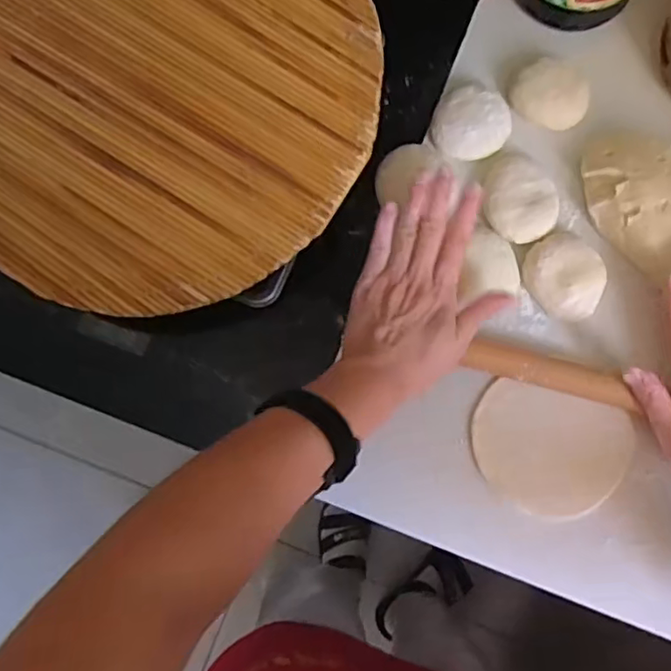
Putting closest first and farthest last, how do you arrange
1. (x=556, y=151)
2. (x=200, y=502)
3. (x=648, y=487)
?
(x=200, y=502) → (x=648, y=487) → (x=556, y=151)

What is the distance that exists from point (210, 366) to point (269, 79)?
0.811ft

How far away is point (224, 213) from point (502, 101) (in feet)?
0.856

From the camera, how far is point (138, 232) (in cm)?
51.0

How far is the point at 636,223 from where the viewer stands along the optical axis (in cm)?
48.8

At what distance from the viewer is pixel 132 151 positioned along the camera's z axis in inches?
20.42

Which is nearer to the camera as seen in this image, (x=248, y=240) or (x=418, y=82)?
(x=248, y=240)

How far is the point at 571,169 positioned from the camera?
540 mm

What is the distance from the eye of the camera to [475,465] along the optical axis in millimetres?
506

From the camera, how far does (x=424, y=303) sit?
0.471 metres

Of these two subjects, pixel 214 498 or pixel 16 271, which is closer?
pixel 214 498

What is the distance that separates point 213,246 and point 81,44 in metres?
0.208

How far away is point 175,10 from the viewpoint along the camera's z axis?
20.93 inches

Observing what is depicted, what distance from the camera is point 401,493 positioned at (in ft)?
1.667

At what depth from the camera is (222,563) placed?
33.2 centimetres

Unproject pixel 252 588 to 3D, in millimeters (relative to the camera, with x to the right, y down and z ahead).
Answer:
(-149, 460, 1125)

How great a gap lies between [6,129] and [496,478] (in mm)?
498

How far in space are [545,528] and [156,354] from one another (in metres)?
0.367

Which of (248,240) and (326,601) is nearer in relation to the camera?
(248,240)

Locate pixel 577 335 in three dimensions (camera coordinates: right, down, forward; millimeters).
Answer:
(210, 0, 514)

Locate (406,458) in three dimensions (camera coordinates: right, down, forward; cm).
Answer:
(6.0, 10.3, 50.8)

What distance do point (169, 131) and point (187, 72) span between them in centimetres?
5.3

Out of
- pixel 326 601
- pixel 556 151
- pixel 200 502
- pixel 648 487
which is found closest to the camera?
pixel 200 502
